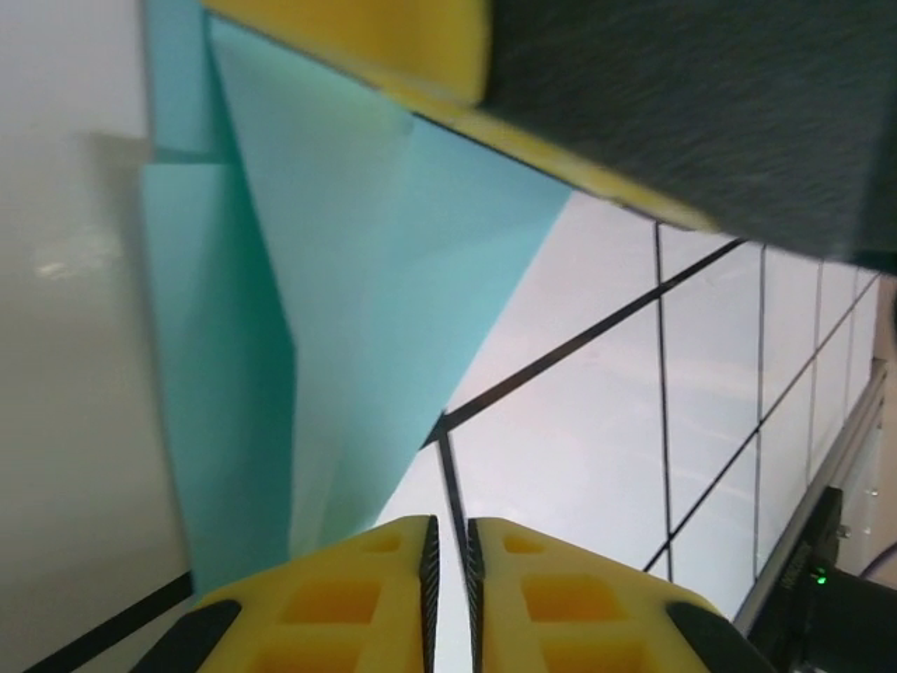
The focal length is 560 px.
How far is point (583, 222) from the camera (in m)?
0.144
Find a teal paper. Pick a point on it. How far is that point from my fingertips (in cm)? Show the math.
Where the fingertips would meet: pixel (454, 541), depth ≈ 9.4 cm
Teal paper: pixel (222, 337), depth ≈ 8.3 cm
Forward = object depth - fingertip depth = 8.3 - 9.4 = -1.1 cm
Right of the fingertips ≈ -3.5 cm
Down from the fingertips ≈ -3.5 cm
Total distance = √(forward² + right² + down²) = √((-1.1)² + (-3.5)² + (-3.5)²) = 5.1 cm
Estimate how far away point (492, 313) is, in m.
0.124
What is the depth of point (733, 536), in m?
0.269
